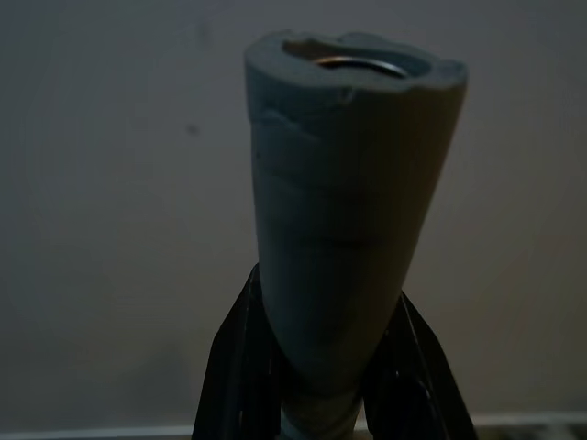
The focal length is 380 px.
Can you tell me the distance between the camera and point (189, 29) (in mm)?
322

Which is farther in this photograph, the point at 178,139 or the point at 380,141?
the point at 178,139

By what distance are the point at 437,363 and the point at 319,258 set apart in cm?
3.1

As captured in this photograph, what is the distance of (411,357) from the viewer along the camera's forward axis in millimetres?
66

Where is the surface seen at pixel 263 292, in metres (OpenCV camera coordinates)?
(-0.006, 0.014, 0.070)

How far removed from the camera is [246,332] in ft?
0.22

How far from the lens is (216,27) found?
1.047 feet

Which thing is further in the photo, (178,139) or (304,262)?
(178,139)

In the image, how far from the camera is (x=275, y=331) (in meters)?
0.07

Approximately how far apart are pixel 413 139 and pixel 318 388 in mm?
50

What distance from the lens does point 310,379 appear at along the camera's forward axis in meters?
0.07

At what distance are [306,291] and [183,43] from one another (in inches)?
13.04

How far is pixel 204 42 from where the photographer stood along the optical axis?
12.87 inches

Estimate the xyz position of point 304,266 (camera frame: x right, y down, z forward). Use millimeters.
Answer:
(1, 7, 59)

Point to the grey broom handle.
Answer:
(354,211)

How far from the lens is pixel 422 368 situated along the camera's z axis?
65mm
